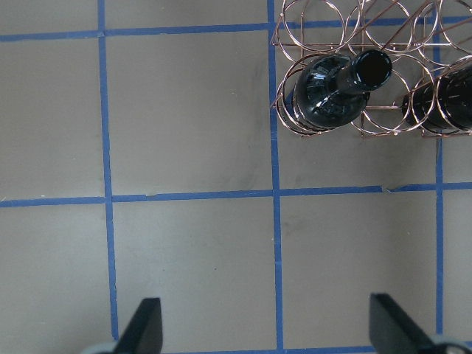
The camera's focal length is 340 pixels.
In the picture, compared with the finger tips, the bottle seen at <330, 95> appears higher.
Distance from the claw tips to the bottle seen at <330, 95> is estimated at 21.2cm.
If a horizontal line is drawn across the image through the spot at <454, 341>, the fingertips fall above it.
